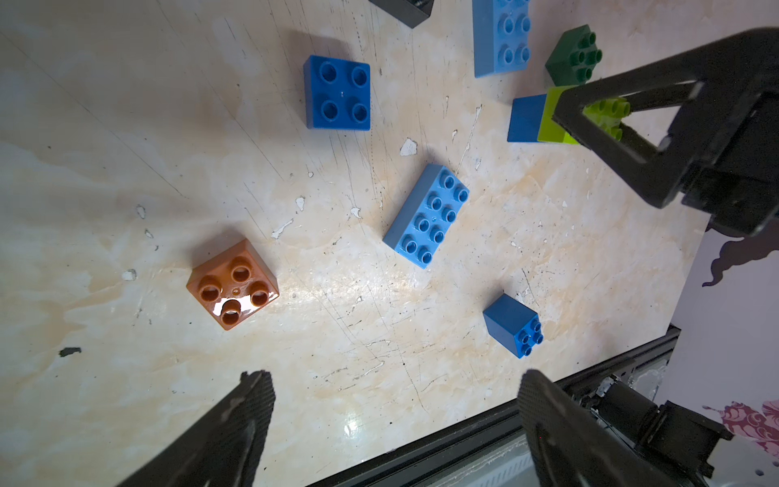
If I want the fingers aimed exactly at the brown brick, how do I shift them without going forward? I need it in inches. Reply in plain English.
For a straight-on approach to the brown brick, shift the end effector 3.2 inches left and 0.1 inches up.
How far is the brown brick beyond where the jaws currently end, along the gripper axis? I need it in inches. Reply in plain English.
Moving straight along its axis, the tool tip reaches the level of the brown brick after 2.0 inches.
